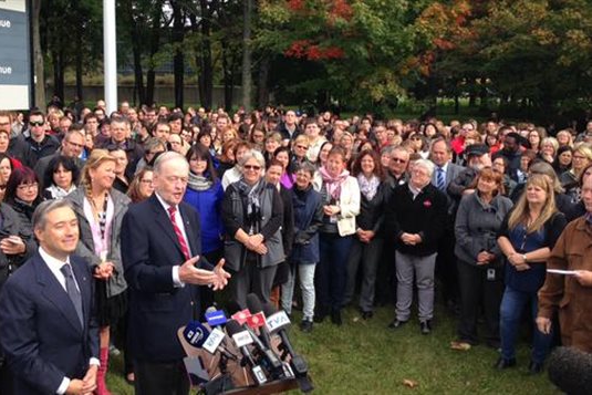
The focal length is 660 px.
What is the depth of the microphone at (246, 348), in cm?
292.2
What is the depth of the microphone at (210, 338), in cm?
311.3
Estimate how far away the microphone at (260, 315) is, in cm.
329.7
